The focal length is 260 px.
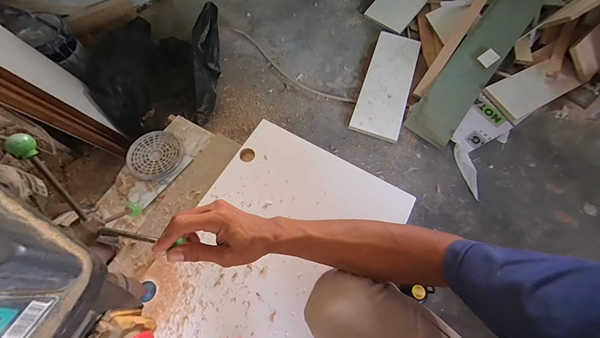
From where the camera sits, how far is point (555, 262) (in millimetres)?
249

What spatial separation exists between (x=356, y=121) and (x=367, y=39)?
0.413 metres

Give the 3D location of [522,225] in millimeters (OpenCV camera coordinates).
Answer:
(671, 169, 798)

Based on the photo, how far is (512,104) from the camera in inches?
38.89

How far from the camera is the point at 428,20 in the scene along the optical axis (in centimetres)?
107.7

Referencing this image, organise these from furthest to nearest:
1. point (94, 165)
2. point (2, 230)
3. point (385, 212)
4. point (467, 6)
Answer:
point (467, 6), point (94, 165), point (385, 212), point (2, 230)

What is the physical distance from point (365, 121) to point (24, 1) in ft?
3.797

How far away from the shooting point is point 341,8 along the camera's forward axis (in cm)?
116.5

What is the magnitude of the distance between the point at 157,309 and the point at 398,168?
0.746 metres

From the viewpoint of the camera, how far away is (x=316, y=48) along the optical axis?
108.6cm

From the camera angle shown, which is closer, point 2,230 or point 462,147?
point 2,230

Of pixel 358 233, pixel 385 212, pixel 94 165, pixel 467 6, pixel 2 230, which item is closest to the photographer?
pixel 2 230

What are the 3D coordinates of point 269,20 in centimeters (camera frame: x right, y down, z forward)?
(-13.0, -63.5, 113.3)

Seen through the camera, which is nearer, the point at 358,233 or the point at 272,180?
the point at 358,233

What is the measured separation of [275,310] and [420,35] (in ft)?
3.829

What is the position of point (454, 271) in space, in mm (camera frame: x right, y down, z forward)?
(177, 117, 304)

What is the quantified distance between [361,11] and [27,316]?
1.329 metres

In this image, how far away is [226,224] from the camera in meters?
0.315

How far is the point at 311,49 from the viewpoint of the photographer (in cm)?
108.1

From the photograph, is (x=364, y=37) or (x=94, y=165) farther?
(x=364, y=37)

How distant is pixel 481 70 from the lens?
100.7cm

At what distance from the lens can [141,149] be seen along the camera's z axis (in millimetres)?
609

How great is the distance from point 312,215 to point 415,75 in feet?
2.620
